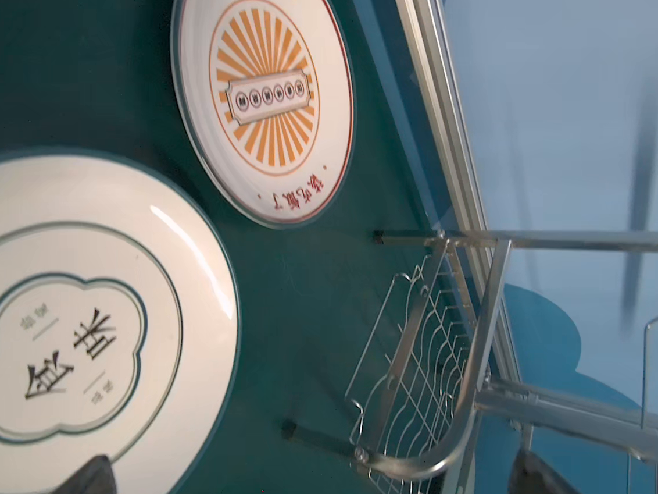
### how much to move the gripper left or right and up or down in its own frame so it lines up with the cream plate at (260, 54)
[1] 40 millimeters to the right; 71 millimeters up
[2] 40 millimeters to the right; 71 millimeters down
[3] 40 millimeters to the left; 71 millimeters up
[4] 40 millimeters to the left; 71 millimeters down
[3]

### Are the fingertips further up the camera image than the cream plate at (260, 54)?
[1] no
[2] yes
[1]

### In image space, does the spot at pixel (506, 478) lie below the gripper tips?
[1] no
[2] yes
[2]

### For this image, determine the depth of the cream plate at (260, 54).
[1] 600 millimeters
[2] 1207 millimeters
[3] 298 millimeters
[3]

